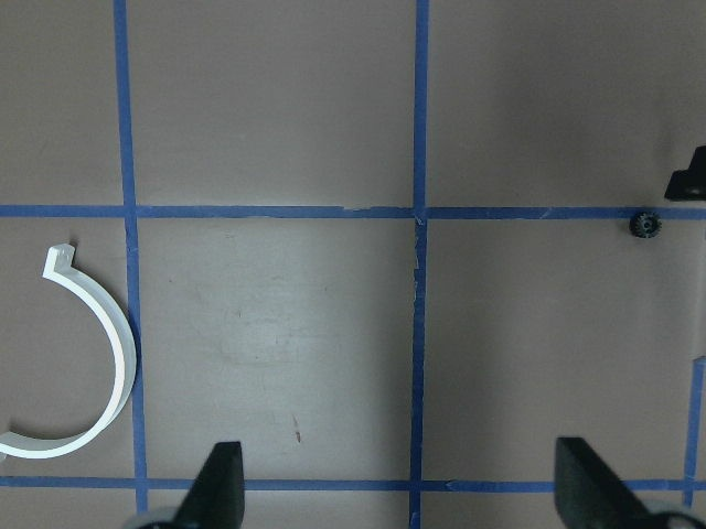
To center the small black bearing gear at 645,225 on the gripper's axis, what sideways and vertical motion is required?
right 22.2 cm, up 6.2 cm

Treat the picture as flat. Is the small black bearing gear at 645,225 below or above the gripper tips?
above

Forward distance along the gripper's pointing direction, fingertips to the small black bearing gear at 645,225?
26.7 cm

